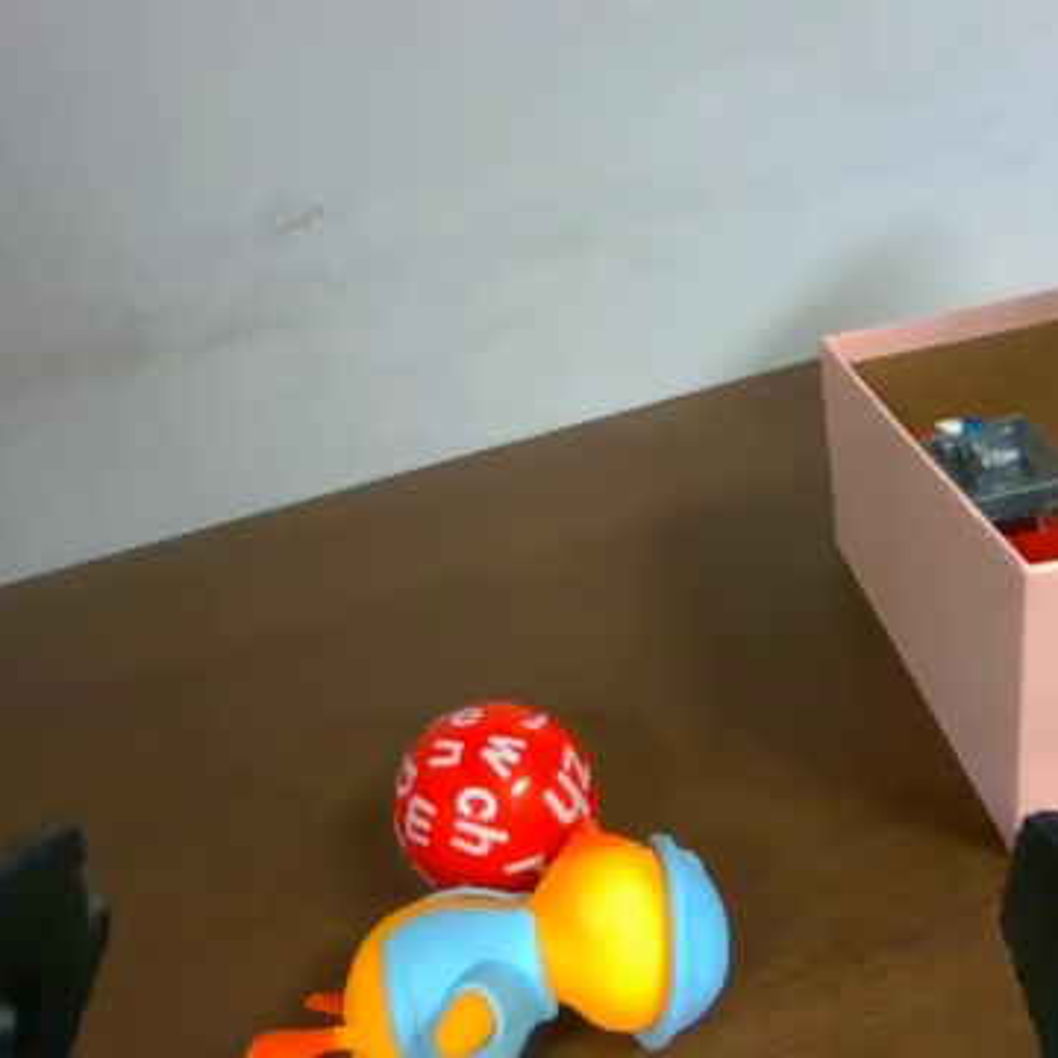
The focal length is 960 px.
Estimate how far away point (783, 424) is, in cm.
57.6
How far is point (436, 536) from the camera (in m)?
0.549
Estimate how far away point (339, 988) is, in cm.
30.0
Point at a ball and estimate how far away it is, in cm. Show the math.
Location: (495, 794)
Edges: (395, 796), (595, 796)
Apparent size = 595 − 395 = 200 px
Real size ≈ 6.3 cm
Depth = focal length × real size / apparent size = 960 × 6.3 / 200 = 30.2 cm
